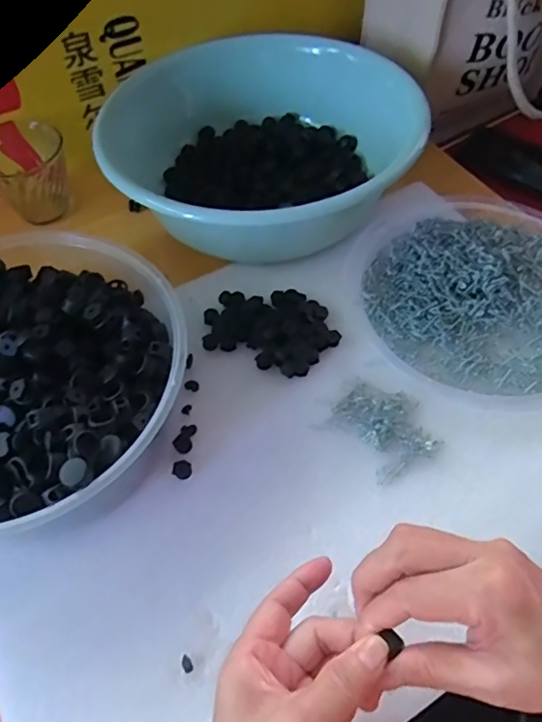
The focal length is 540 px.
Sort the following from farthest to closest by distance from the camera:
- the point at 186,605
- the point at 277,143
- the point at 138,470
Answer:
the point at 277,143, the point at 138,470, the point at 186,605

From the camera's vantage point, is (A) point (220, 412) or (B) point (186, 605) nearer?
(B) point (186, 605)

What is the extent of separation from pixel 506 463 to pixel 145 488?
281 millimetres

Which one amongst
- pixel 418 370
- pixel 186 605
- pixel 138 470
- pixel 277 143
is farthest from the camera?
pixel 277 143

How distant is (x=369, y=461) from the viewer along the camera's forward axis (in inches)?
16.88

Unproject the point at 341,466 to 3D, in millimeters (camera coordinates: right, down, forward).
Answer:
(55, 83, 427)

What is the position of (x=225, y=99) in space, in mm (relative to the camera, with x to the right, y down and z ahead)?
(-54, -307, 639)

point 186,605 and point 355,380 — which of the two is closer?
point 186,605

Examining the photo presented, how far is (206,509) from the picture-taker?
413mm

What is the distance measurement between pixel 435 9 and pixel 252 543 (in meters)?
0.560

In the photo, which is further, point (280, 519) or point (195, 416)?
point (195, 416)

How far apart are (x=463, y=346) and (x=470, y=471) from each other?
4.34 inches

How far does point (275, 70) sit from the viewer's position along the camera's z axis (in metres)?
0.618

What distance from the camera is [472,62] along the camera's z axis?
2.046 ft

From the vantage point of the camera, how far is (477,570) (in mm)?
264

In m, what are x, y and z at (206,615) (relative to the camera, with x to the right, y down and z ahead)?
(-0.044, 0.175, 0.374)

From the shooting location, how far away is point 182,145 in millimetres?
637

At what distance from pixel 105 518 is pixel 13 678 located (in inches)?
4.37

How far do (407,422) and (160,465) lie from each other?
0.202 meters

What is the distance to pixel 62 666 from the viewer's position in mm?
352

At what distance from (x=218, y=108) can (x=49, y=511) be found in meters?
0.506

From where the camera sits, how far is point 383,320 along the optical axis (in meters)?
0.490

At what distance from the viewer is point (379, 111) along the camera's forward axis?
0.595 metres
